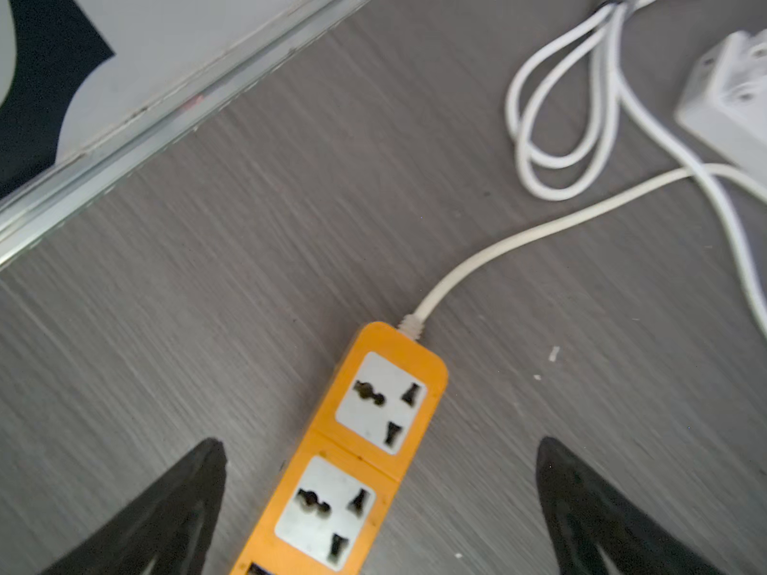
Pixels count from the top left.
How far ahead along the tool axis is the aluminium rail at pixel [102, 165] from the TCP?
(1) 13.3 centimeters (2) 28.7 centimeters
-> (1)
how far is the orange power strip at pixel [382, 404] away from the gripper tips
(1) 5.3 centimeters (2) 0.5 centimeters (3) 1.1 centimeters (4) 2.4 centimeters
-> (1)
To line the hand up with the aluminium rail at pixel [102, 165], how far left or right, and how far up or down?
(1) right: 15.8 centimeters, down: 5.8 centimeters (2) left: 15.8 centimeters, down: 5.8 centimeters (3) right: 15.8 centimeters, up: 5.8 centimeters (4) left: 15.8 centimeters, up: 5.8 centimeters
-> (4)
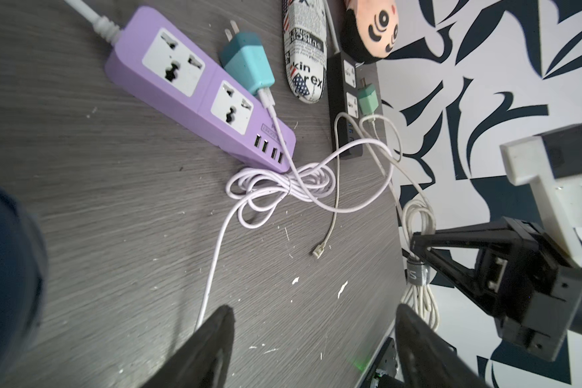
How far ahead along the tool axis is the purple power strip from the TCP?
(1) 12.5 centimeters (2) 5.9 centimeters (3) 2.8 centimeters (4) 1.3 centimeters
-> (1)
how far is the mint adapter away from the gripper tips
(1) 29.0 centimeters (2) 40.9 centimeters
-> (2)
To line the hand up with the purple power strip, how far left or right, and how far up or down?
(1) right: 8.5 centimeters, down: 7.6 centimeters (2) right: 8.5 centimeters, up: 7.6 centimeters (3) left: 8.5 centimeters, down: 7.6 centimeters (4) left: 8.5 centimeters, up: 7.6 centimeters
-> (4)
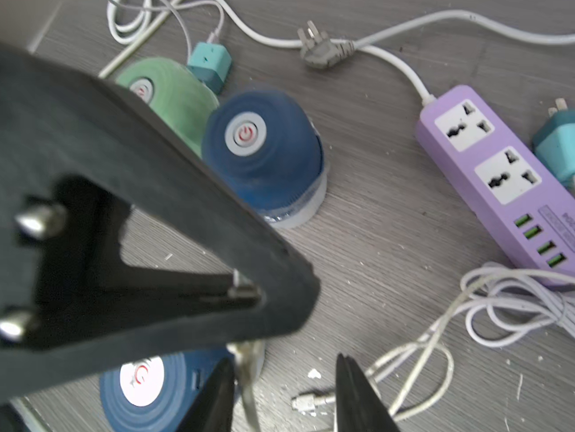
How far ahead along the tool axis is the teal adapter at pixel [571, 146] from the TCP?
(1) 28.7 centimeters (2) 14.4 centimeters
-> (2)
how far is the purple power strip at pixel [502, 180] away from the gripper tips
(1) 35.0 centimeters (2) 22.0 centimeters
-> (2)
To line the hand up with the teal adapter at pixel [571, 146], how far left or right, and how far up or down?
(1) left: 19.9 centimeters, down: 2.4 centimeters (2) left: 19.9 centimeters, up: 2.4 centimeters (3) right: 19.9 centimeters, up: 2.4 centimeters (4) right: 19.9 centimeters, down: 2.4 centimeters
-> (3)
